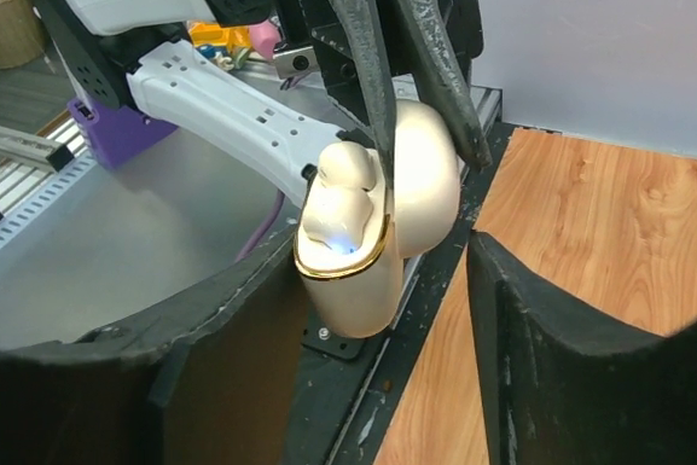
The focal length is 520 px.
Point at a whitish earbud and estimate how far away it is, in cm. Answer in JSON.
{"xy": [337, 211], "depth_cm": 11.5}
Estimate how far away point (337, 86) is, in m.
0.185
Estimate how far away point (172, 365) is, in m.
0.061
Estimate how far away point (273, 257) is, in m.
0.115
